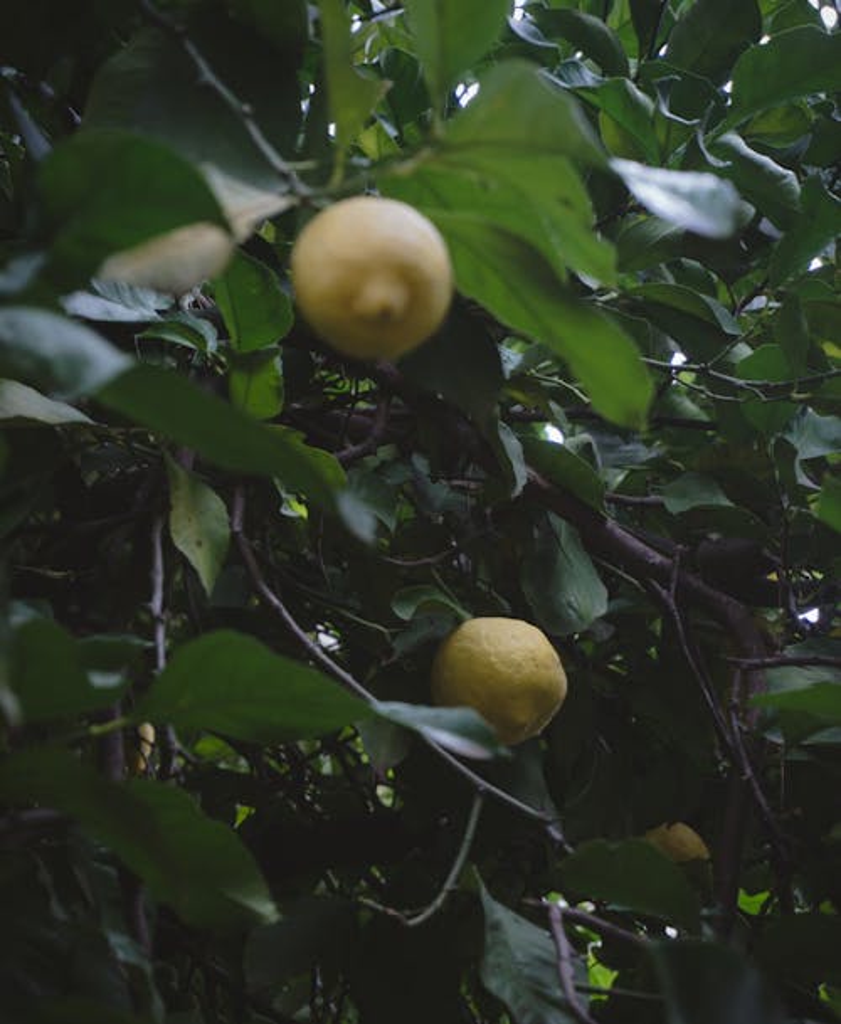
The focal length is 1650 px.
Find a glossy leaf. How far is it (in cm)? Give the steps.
Pixel: (246, 693)
Endpoints: (155, 681), (370, 712)
Apparent size = √((370 − 155)² + (712 − 681)²) = 217 px
Real size ≈ 9.4 cm
Depth = focal length × real size / apparent size = 1650 × 9.4 / 217 = 71.5 cm
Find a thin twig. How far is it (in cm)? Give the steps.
Pixel: (448, 881)
Endpoints: (402, 923), (483, 797)
Apparent size = √((483 − 402)² + (923 − 797)²) = 150 px
Real size ≈ 7.9 cm
Depth = focal length × real size / apparent size = 1650 × 7.9 / 150 = 86.9 cm
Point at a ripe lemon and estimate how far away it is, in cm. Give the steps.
Pixel: (372, 276)
Endpoints: (322, 211), (419, 343)
Apparent size = √((419 − 322)² + (343 − 211)²) = 164 px
Real size ≈ 6.5 cm
Depth = focal length × real size / apparent size = 1650 × 6.5 / 164 = 65.4 cm
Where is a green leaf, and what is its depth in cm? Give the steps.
Pixel: (219, 431)
Endpoints: (111, 382), (338, 486)
Apparent size = √((338 − 111)² + (486 − 382)²) = 250 px
Real size ≈ 9.4 cm
Depth = focal length × real size / apparent size = 1650 × 9.4 / 250 = 62.0 cm
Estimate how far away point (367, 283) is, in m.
0.641
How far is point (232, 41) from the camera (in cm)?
77.2
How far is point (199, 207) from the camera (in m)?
0.614
